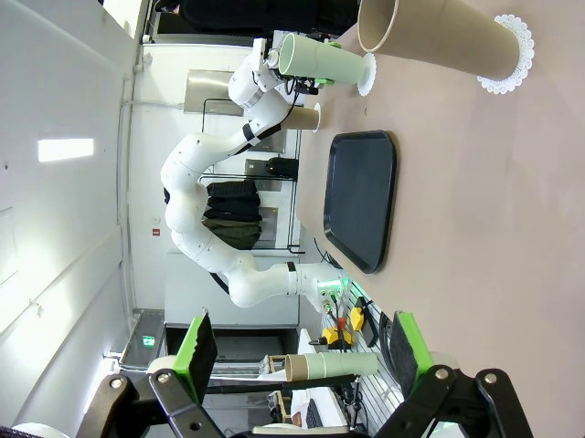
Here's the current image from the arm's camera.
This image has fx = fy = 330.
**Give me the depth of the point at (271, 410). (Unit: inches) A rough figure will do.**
About 130 in.

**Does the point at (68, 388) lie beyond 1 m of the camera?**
Yes

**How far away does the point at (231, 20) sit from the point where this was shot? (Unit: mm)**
About 1500 mm.

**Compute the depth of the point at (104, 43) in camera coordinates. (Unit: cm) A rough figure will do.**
About 247 cm from the camera.

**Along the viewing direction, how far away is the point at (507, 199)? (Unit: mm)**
Around 292 mm.

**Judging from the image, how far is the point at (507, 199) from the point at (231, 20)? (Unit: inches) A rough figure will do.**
About 67 in, straight-line.

